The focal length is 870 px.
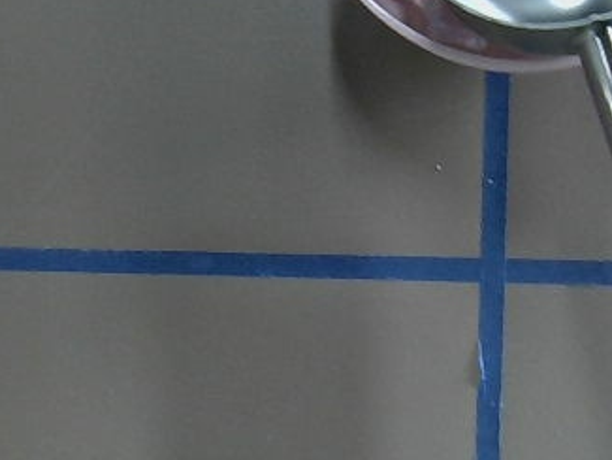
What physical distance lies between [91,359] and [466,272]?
16.2cm

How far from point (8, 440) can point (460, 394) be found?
19.3 centimetres

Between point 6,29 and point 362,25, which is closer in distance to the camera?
point 362,25

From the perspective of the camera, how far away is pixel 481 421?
1.128 feet

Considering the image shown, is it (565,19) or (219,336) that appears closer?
(565,19)

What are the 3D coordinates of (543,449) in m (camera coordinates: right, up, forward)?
(0.095, -0.088, 0.339)

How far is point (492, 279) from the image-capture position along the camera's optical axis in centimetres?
34.7

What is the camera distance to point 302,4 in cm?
36.7

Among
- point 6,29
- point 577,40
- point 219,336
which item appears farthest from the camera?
point 6,29

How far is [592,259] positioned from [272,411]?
0.474 ft

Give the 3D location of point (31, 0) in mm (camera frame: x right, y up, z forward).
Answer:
(-117, 97, 388)

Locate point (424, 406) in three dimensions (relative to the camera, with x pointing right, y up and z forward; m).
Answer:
(0.048, -0.072, 0.348)

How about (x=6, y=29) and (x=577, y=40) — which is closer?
(x=577, y=40)

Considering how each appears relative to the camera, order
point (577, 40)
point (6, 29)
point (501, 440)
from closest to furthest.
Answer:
point (577, 40), point (501, 440), point (6, 29)

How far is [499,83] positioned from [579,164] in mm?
46

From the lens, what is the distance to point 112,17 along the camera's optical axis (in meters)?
0.38

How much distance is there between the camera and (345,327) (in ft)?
1.17

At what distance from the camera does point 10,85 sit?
38.7cm

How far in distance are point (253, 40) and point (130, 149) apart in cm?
6.9

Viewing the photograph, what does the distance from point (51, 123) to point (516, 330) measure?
21.4 cm

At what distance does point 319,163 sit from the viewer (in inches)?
14.24

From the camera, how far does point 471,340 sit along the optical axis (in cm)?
34.7

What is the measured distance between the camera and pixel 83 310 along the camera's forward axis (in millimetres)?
376
